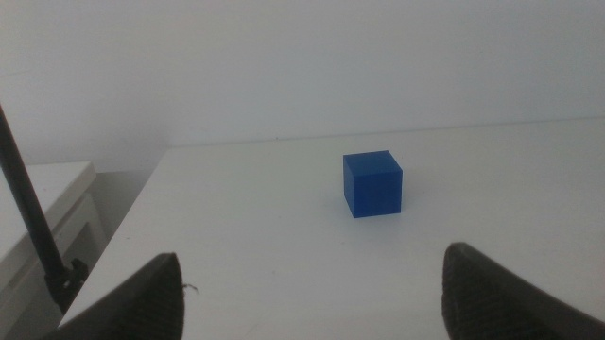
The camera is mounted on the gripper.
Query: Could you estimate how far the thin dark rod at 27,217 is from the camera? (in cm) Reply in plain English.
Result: In camera coordinates, the thin dark rod at 27,217 has a depth of 43.8 centimetres.
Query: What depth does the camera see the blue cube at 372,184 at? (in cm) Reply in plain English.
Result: The camera is separated from the blue cube at 372,184 by 42.5 centimetres.
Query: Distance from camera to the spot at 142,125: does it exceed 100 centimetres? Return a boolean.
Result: False
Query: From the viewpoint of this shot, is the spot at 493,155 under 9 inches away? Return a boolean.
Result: False
